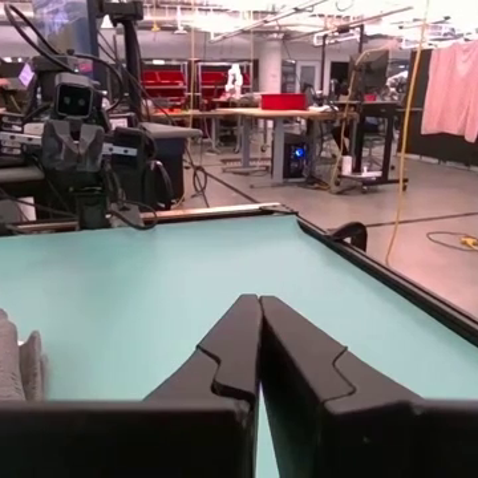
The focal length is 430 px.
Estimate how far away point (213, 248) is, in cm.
63.7
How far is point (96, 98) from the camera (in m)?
0.590
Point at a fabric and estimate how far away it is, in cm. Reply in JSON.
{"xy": [468, 64], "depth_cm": 356.3}
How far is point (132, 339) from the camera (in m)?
0.415
